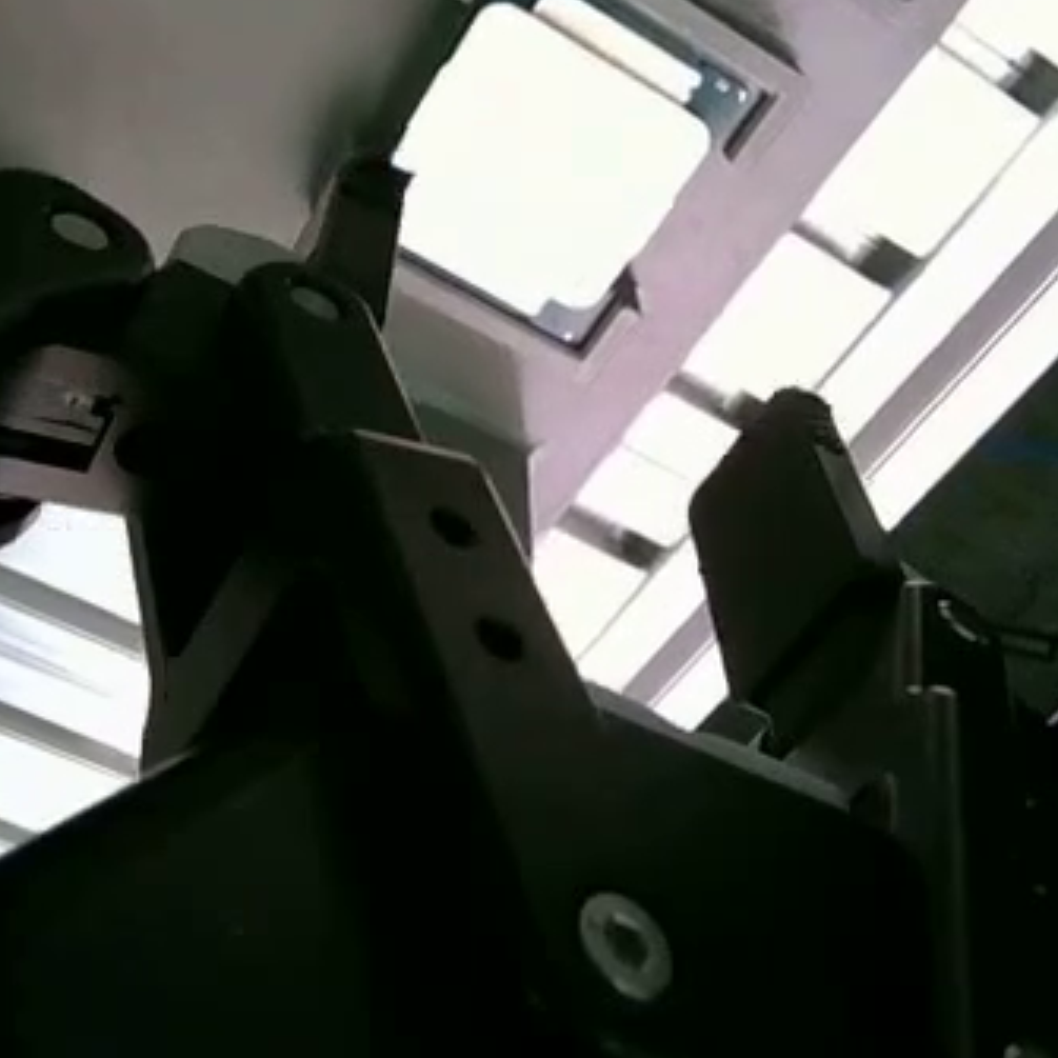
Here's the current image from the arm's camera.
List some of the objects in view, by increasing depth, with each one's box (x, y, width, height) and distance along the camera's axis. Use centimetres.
metal strip: [559, 505, 107, 67], 26.9 cm
metal strip: [622, 606, 92, 101], 28.3 cm

